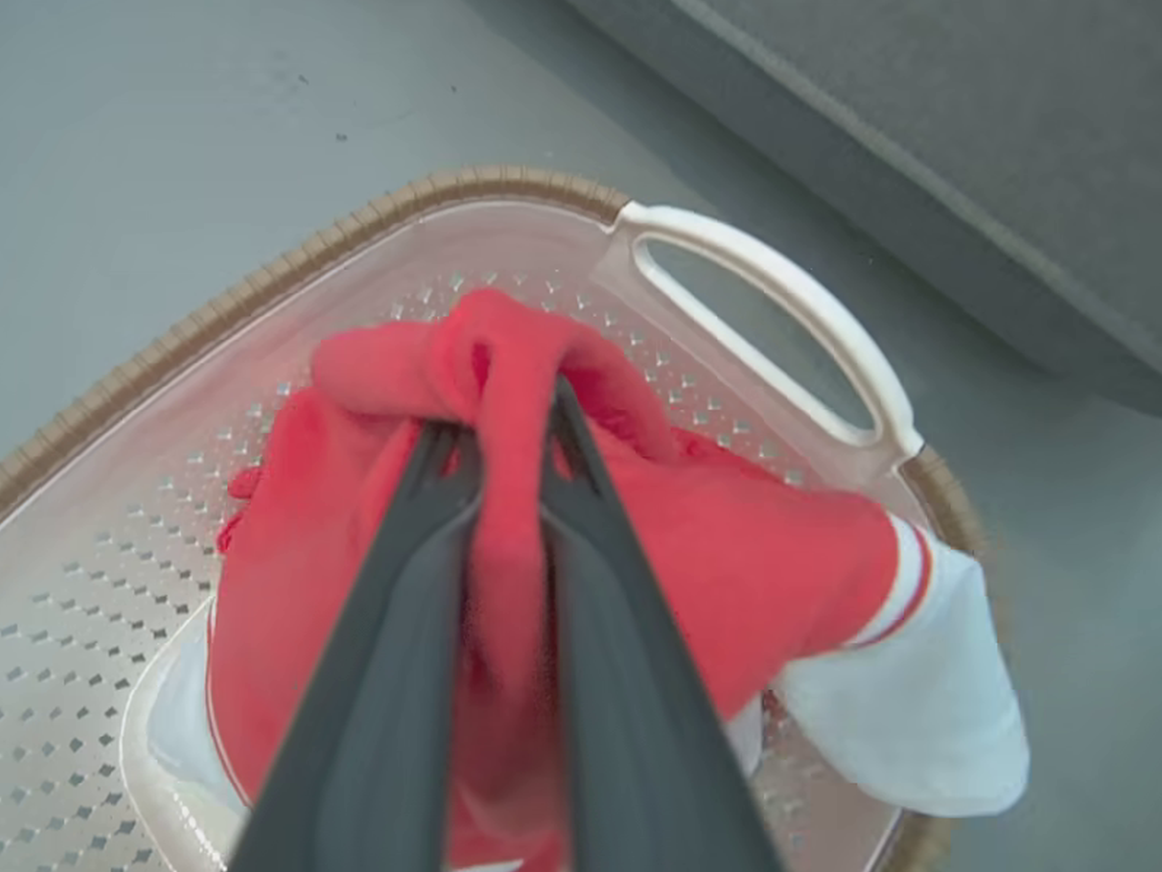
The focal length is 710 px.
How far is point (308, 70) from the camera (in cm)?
44.2
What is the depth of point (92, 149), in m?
0.412
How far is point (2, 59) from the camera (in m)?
0.436
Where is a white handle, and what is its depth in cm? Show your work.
Position in the image: (882, 445)
Edges: (655, 207), (913, 454)
Apparent size = sqrt((913 - 655)**2 + (454 - 207)**2) = 357 px
True size ~ 10.4 cm
Depth = focal length * true size / apparent size = 710 * 10.4 / 357 = 20.7 cm
